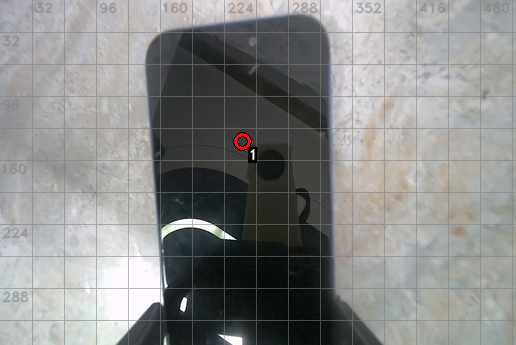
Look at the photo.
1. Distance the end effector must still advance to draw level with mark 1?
Mark 1 lies ahead of the gripper tips, along the gripper axis, by 2.5 centimetres.
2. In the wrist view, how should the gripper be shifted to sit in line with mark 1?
To aim the arm at mark 1, jog it 0.1 centimetres left and 6.2 centimetres up.
